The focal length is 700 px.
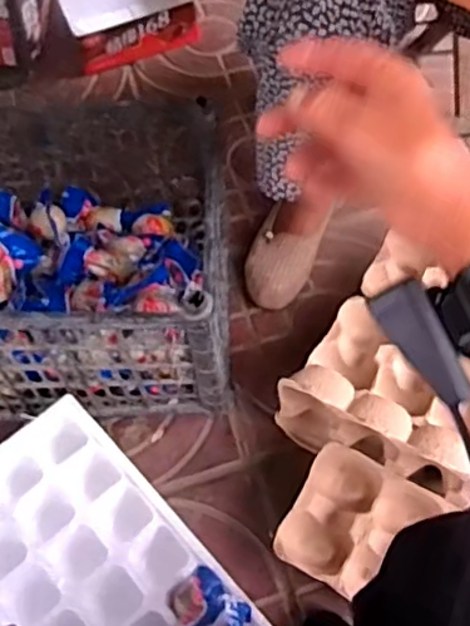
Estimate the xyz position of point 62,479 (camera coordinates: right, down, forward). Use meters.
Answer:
(-0.191, 0.186, 0.797)

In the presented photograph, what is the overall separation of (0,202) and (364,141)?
0.68m

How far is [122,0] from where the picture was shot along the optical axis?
48.89 inches

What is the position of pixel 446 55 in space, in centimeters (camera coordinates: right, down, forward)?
(33.7, -40.7, 109.6)

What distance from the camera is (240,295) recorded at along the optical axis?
96.1 centimetres

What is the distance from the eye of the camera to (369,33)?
0.64 metres

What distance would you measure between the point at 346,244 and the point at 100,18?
645mm

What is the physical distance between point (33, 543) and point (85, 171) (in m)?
0.46

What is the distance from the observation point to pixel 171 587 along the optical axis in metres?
0.72

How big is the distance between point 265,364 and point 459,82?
52.5 cm

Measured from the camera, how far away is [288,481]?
2.705 ft

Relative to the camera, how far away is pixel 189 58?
1.21 m

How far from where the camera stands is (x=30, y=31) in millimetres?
1142

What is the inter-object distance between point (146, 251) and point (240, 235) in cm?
15.1

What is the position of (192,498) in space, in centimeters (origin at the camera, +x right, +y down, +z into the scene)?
(-4.8, 21.6, 82.5)

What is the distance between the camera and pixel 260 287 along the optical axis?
0.93m

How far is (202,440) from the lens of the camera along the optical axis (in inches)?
34.01
